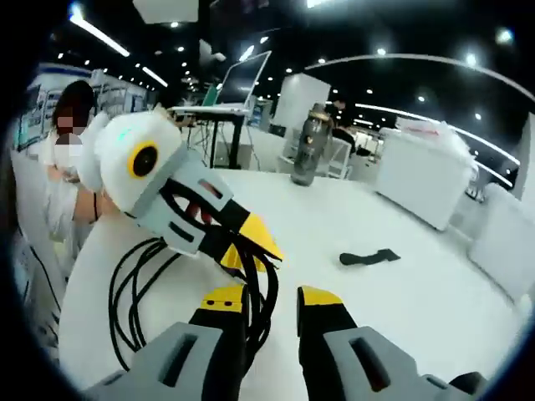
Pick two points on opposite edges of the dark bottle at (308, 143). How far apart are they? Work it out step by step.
True span ≈ 7.6 cm
Edge pixels: (299, 140), (324, 150)
Span in pixels = √((324 - 299)² + (150 - 140)²) = 27 px
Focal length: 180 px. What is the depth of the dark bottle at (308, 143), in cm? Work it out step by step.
Distance from the camera = focal length × true span / span in pixels = 180 × 7.6 / 27 = 50.7 cm
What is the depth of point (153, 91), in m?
3.988
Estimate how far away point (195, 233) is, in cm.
13.1
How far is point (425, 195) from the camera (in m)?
0.447
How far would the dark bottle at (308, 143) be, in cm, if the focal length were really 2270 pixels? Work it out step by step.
Distance from the camera = focal length × true span / span in pixels = 2270 × 7.6 / 27 = 639.0 cm
